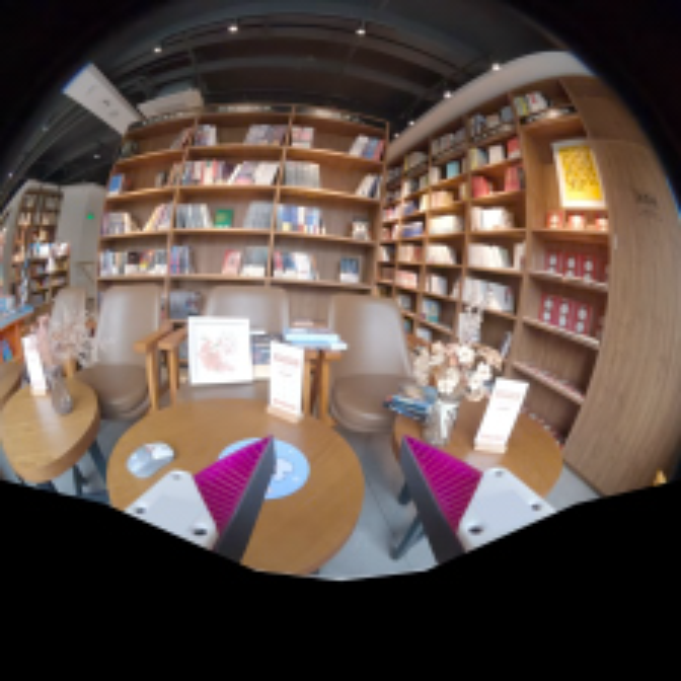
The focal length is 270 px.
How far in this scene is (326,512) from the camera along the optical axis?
0.415 metres

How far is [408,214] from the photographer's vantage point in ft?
11.434

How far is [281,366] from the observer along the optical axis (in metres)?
0.695

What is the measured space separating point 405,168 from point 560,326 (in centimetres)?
320.5

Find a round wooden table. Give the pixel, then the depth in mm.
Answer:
[305,521], 387 mm

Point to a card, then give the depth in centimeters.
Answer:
[503,418], 60.3 centimeters

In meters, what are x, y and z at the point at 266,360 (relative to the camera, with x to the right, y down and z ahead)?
(-0.341, 0.096, 1.182)

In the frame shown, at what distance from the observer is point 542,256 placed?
1.635m

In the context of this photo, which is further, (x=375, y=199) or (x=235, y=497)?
(x=375, y=199)

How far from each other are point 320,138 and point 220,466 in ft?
8.769

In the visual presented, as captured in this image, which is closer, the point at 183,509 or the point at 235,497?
the point at 183,509

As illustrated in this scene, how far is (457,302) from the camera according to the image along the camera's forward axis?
257.1cm

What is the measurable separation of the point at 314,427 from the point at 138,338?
1.057 metres

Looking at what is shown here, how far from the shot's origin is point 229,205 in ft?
6.520

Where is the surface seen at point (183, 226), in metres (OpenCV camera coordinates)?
(-1.264, -0.909, 1.729)

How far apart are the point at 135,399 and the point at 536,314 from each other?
267.2 cm

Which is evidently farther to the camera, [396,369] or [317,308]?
[317,308]

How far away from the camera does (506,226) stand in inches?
72.87

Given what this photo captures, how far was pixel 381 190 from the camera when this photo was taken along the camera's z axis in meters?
2.027
